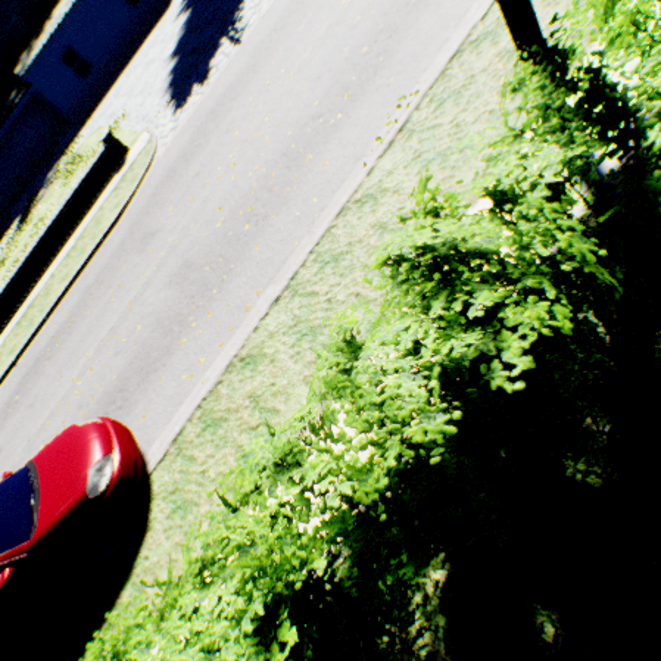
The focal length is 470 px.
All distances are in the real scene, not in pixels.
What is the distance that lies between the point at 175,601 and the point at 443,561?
75.7 inches

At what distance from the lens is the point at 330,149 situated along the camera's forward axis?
25.7 feet

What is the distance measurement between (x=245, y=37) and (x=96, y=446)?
41.7ft

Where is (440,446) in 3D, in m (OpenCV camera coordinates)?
(0.56, 0.60, 2.47)

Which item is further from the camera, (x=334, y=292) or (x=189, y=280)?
(x=189, y=280)

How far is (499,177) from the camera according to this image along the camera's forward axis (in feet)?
9.84

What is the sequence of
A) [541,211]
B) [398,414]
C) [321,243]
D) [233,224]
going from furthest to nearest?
1. [233,224]
2. [321,243]
3. [541,211]
4. [398,414]

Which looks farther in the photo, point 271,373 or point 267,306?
point 267,306

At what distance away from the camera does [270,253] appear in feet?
24.4

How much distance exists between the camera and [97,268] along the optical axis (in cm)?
1233

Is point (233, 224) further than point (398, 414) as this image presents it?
Yes

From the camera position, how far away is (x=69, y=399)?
9450 millimetres

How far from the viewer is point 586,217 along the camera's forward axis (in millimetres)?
4398

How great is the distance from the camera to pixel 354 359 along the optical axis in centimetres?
315

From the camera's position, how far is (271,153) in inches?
357

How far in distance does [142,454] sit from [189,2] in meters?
23.9

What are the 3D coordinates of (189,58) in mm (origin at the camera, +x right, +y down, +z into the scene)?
(-5250, -10021, 17036)

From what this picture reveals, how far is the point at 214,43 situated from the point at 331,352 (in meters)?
16.2

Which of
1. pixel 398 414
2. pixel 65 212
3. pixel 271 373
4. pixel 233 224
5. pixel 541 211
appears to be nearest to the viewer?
pixel 398 414

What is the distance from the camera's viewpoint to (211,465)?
574 centimetres

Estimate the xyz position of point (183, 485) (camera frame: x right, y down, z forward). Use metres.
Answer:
(-1.90, 1.99, 5.89)

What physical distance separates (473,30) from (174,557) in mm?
7945

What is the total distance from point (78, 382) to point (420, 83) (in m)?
8.55
